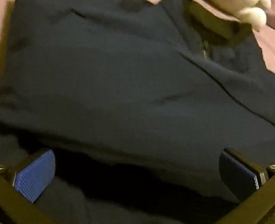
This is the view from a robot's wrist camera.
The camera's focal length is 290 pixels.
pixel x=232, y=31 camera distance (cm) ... 46
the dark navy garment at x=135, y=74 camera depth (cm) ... 21
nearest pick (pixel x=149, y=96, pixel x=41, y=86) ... pixel x=41, y=86
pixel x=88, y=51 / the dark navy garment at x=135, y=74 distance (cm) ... 4
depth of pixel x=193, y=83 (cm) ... 24
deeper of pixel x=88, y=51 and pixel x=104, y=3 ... pixel x=104, y=3
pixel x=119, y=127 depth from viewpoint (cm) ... 17
